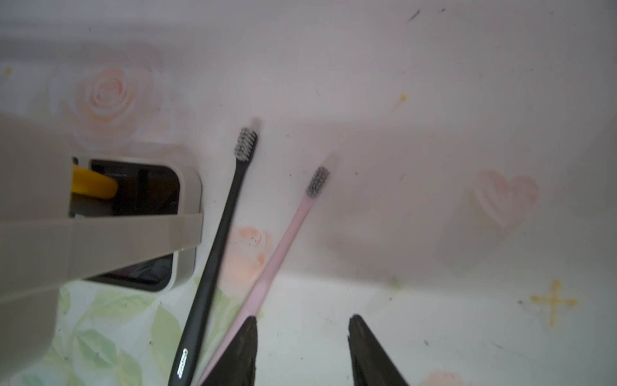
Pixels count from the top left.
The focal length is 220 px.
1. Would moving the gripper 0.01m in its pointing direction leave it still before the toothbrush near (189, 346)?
Yes.
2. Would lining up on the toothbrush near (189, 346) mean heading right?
No.
